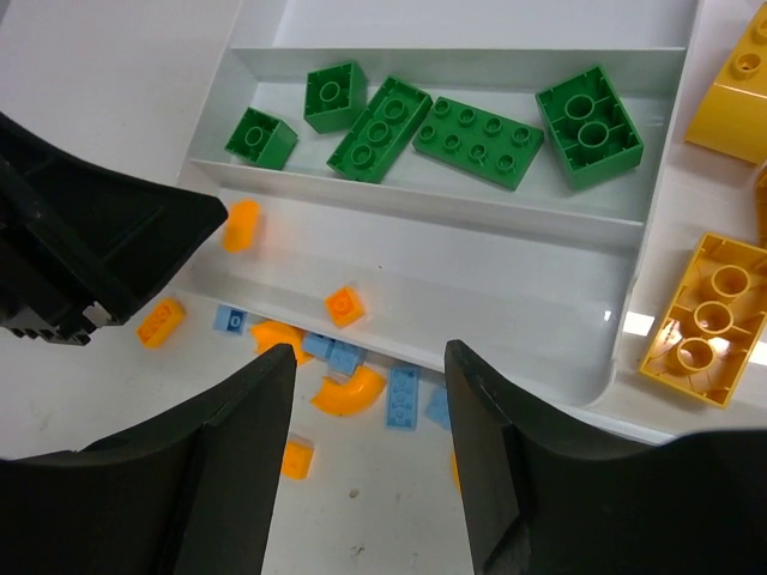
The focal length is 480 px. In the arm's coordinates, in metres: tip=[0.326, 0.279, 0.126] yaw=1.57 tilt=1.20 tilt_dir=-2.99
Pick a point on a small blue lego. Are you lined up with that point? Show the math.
Small blue lego: at (403, 377)
Going straight down, the gripper lands at: (450, 383)
Offset right in the image ≈ -0.025 m
Offset up in the image ≈ 0.004 m
Image right, in the arm's axes = (cos(yaw), sin(yaw)) = (cos(1.57), sin(1.57)) = (0.001, 1.000)
Image up, in the arm's axes = (-sin(yaw), cos(yaw)) = (-1.000, 0.001)
Move = offset right × image right + offset up × image up = -0.025 × (0.001, 1.000) + 0.004 × (-1.000, 0.001) = (-0.004, -0.025) m
New position = tip + move = (0.326, 0.279) + (-0.004, -0.025) = (0.322, 0.254) m
Length of the move = √((-0.004)² + (-0.025)²) = 0.025 m
Lined up (within 0.02 m)? 0.025 ≥ 0.02, so no
